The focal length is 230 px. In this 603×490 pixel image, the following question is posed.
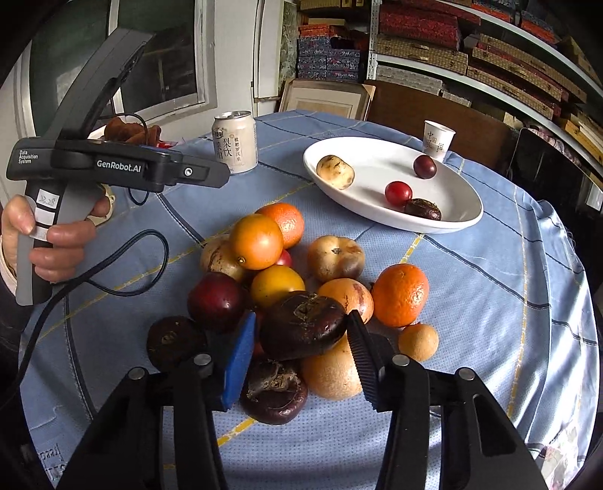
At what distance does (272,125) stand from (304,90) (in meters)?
1.094

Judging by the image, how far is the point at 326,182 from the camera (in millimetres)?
229

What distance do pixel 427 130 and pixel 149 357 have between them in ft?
1.866

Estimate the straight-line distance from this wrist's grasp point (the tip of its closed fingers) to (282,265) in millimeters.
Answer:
44

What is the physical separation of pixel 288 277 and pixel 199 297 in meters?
0.059

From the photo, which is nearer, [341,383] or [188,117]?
[341,383]

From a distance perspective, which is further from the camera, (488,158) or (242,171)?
(488,158)

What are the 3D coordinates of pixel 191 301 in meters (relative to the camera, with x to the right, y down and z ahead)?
(-0.073, 0.029, 0.138)

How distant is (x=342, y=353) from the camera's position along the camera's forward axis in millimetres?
116

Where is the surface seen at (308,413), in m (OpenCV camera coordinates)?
(0.003, 0.093, 0.116)

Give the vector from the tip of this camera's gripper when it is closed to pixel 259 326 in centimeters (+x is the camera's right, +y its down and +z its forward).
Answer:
(-2.7, 0.6, 0.6)

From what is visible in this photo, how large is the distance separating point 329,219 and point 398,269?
11.5 centimetres

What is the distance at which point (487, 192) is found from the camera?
35.4cm

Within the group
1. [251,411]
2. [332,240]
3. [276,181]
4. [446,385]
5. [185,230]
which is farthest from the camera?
[276,181]

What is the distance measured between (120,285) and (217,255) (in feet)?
0.372

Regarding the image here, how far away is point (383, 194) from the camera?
0.282 metres

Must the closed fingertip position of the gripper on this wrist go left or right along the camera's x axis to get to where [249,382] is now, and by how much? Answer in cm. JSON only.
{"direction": "left", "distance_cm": 3.0}

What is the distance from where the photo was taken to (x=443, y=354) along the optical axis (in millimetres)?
142

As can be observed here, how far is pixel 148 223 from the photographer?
23.9 cm

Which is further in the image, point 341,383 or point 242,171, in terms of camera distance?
point 242,171

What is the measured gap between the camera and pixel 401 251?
8.54 inches

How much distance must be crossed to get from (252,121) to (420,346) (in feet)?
1.071

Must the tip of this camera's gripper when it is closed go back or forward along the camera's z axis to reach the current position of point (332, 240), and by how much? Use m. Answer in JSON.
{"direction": "forward", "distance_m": 0.053}

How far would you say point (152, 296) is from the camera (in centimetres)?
16.5

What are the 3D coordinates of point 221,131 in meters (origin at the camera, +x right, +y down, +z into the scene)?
(-0.111, -0.171, 0.269)

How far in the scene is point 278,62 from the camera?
3.957 feet

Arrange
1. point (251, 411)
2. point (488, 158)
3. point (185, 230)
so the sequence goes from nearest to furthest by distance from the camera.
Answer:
1. point (251, 411)
2. point (185, 230)
3. point (488, 158)
